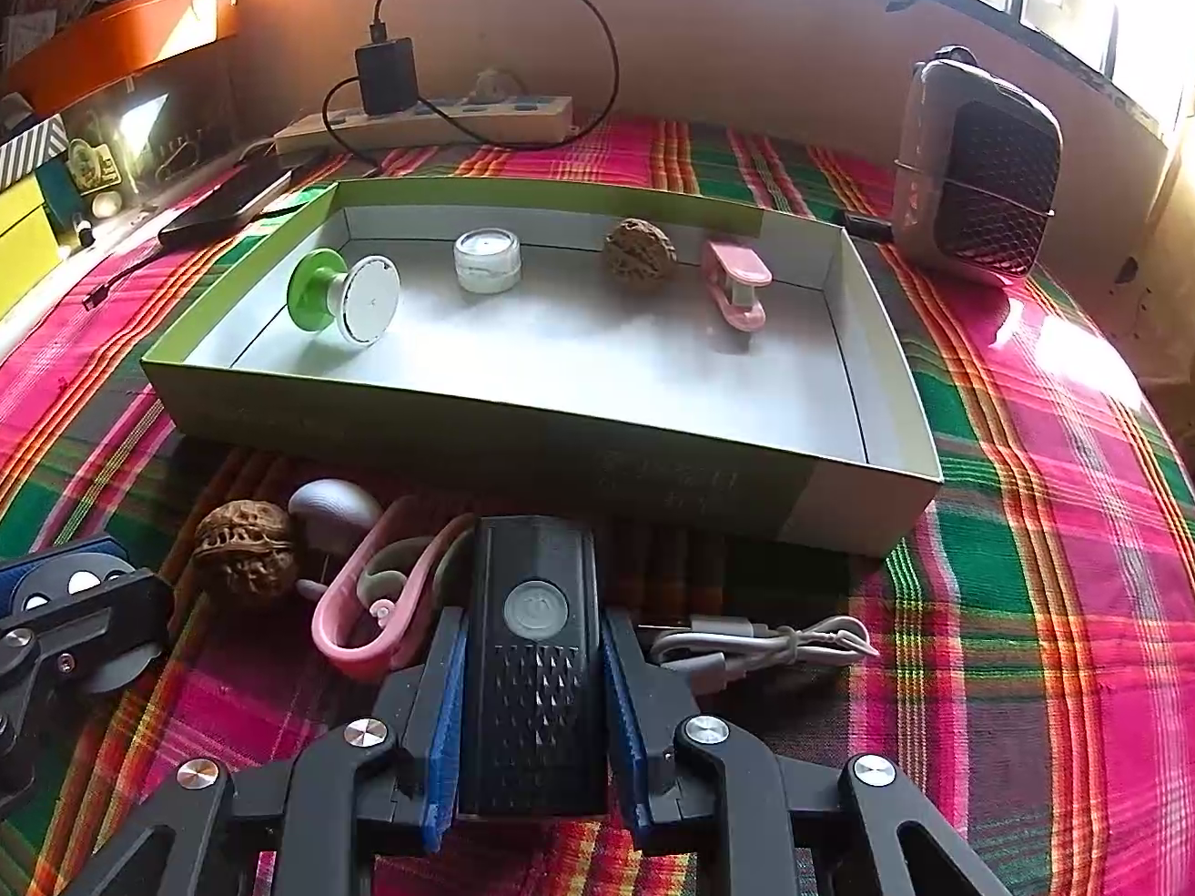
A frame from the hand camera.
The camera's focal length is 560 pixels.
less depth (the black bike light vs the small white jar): the black bike light
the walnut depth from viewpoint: 8 inches
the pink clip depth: 7 inches
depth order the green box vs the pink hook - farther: the green box
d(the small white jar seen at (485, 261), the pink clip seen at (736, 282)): 4 inches
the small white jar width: 1 inch
